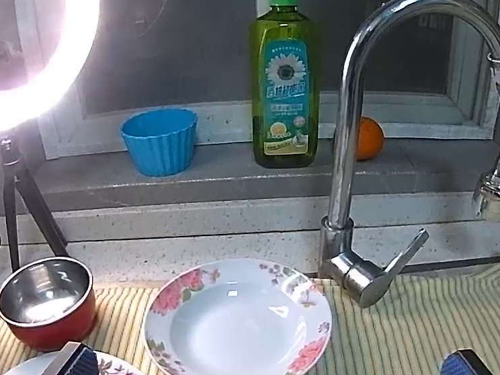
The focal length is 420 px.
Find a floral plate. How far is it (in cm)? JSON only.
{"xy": [239, 326], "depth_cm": 41.0}
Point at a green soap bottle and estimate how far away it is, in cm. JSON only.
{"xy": [284, 44], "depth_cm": 46.7}
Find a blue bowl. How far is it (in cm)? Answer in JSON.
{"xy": [161, 138], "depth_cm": 52.0}
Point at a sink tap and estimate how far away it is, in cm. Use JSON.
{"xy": [366, 281], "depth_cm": 40.6}
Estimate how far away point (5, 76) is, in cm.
36.7
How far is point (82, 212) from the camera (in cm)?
56.8
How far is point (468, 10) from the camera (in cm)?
29.8
